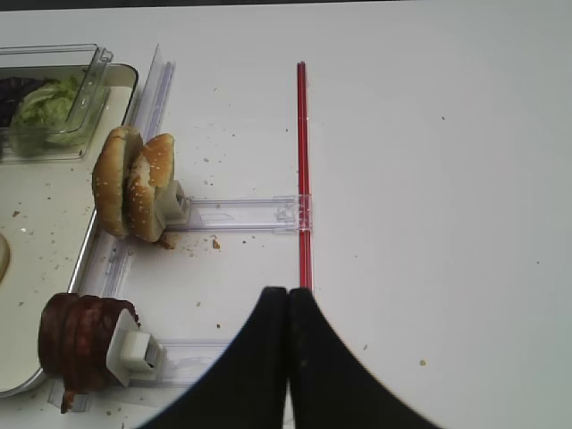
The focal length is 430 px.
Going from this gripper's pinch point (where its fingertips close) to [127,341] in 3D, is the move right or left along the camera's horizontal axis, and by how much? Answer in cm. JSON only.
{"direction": "left", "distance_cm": 10.3}

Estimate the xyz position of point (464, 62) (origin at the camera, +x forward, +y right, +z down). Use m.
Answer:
(0.516, 0.206, -0.163)

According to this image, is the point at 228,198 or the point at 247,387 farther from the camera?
the point at 228,198

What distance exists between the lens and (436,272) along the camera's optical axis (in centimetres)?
35.5

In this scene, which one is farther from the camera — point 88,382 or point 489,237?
point 489,237

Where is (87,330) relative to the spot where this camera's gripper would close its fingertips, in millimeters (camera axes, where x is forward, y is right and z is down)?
(144, -122, 53)

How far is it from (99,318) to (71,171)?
20.9cm

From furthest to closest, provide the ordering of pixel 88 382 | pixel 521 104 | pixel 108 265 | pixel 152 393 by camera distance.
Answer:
1. pixel 521 104
2. pixel 108 265
3. pixel 152 393
4. pixel 88 382

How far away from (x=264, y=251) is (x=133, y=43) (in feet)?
1.16

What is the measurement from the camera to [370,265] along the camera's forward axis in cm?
35.8

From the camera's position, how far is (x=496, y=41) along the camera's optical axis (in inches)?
21.21

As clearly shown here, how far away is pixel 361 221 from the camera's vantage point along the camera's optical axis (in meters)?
0.39

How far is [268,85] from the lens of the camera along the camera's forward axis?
501 millimetres

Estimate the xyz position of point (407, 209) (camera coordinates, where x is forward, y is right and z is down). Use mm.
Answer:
(392, 107, 8)

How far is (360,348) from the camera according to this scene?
0.32m

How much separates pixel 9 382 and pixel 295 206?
254mm

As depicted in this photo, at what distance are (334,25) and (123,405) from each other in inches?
19.12

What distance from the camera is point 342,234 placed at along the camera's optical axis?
1.237 ft

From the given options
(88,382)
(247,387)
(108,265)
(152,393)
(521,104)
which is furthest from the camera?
(521,104)

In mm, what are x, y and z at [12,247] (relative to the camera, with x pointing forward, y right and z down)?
(380, -239, 40)

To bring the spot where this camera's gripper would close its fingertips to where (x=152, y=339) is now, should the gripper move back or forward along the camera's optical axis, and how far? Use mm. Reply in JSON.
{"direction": "forward", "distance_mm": 170}

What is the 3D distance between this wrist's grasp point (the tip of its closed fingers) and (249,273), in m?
0.24

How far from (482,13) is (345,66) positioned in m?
0.21

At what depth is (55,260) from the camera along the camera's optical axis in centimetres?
36.9

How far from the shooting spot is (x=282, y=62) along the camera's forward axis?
20.71 inches

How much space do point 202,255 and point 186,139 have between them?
0.460 ft

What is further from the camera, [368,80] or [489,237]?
[368,80]
